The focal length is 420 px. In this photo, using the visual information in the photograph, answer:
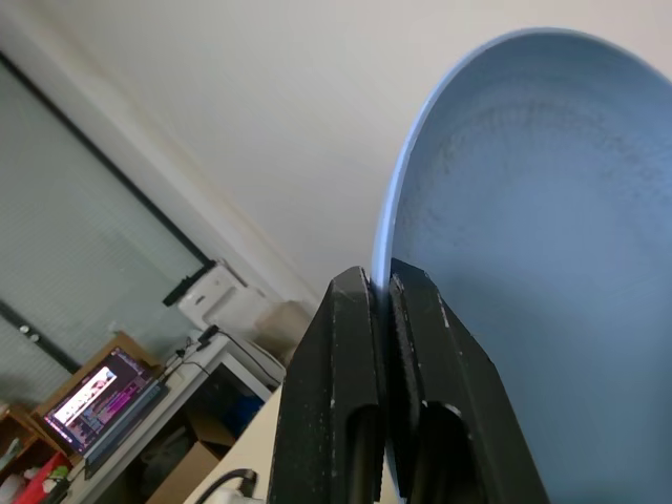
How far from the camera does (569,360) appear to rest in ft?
0.43

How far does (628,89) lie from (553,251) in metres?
0.07

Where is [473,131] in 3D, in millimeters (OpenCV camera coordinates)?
(45, -38, 130)

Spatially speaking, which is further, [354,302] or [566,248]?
[566,248]

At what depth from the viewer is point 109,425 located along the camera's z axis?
130.3cm

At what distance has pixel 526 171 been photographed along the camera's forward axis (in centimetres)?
14.5

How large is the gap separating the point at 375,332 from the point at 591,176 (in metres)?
0.14

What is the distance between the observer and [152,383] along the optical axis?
1.33 meters

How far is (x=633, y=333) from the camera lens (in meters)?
0.15

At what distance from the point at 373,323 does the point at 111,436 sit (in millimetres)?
1432

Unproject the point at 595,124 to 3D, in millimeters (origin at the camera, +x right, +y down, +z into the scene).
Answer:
(104, -50, 160)

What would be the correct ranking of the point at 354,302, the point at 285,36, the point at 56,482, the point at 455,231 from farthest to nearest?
the point at 56,482 > the point at 285,36 > the point at 455,231 > the point at 354,302

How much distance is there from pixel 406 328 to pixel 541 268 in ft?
0.30

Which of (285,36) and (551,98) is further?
(285,36)

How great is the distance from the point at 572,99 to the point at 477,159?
5.7cm

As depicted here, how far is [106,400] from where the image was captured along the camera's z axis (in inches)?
52.47

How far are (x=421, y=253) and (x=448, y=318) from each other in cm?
4.8

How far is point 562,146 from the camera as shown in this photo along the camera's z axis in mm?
155

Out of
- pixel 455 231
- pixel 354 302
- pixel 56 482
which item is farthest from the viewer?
pixel 56 482

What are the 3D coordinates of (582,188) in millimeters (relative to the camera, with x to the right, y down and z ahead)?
(97, -24, 158)

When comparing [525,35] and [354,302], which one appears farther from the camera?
[525,35]

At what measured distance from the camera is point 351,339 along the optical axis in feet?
0.22

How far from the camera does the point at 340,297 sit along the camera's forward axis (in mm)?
76
